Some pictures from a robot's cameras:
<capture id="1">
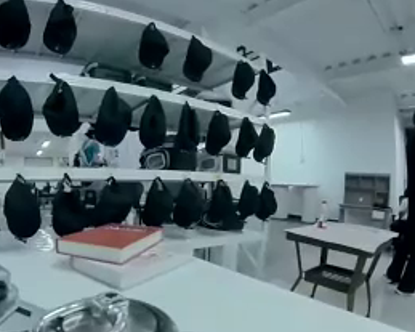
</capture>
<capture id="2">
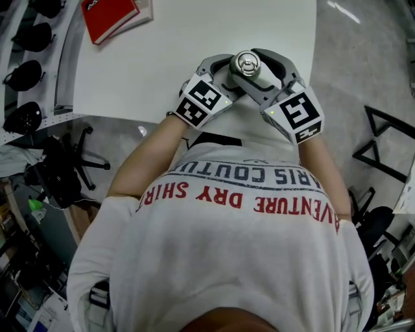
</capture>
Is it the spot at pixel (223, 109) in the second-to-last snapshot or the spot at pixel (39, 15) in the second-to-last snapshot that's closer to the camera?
The spot at pixel (39, 15) in the second-to-last snapshot.
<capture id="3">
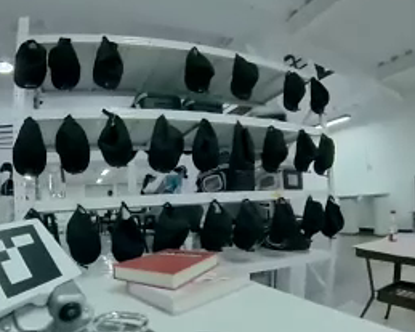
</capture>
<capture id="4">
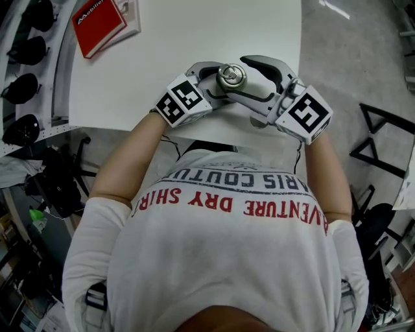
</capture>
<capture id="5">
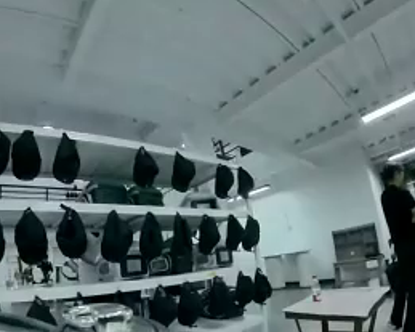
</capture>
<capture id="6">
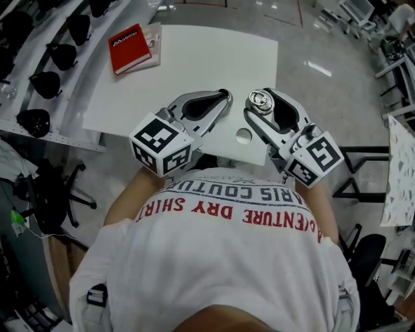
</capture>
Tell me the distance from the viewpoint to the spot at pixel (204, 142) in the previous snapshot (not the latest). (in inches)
113.7 inches.
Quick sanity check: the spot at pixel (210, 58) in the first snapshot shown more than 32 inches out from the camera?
Yes.
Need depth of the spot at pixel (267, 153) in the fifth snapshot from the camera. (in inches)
161.9 inches.
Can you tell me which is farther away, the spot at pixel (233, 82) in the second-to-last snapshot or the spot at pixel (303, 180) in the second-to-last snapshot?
The spot at pixel (303, 180) in the second-to-last snapshot.
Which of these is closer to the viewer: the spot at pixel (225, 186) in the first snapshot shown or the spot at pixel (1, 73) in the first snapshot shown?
The spot at pixel (1, 73) in the first snapshot shown.
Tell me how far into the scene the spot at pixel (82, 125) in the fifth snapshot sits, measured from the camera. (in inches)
174.9 inches.
